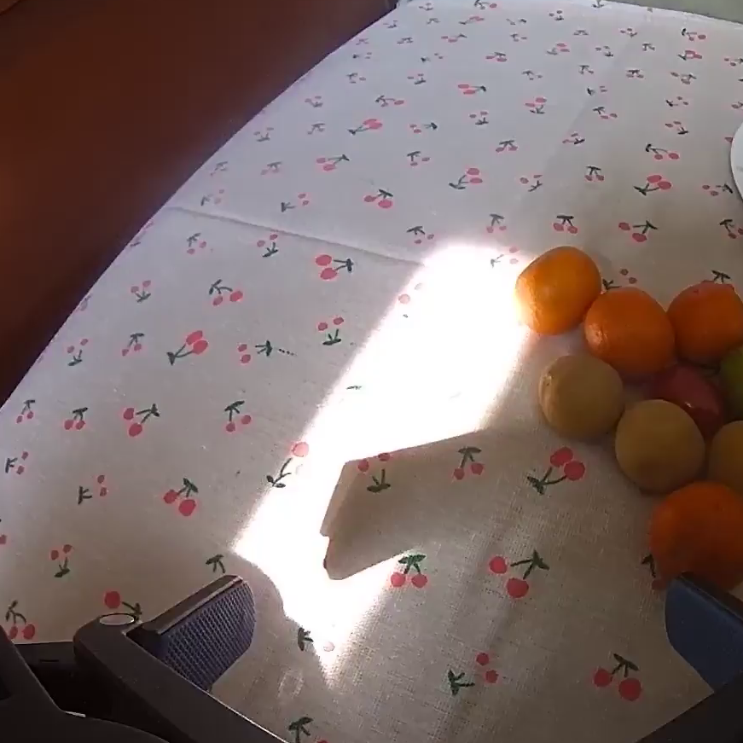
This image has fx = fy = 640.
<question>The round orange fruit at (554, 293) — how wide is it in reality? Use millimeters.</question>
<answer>25</answer>
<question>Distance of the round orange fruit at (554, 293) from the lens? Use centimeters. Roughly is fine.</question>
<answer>21</answer>
